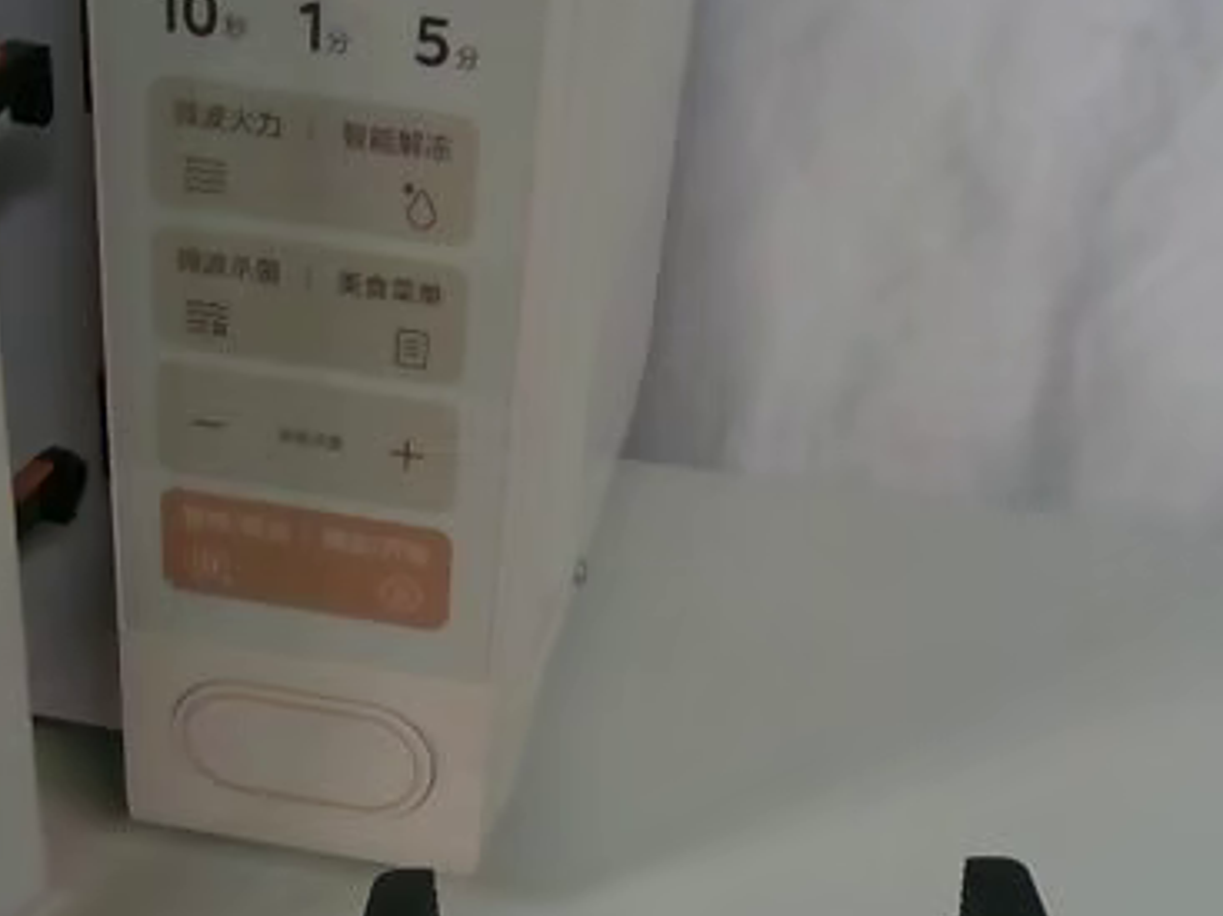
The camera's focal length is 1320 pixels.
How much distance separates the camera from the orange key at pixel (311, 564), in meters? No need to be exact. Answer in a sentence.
The orange key at pixel (311, 564) sits 0.26 meters from the camera.
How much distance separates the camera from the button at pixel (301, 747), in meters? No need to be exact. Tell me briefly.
The button at pixel (301, 747) sits 0.28 meters from the camera.
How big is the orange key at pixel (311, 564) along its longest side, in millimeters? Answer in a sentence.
The overall length of the orange key at pixel (311, 564) works out to 58 millimeters.
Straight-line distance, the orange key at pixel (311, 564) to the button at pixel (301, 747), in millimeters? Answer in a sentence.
The real-world distance between the orange key at pixel (311, 564) and the button at pixel (301, 747) is approximately 45 millimeters.
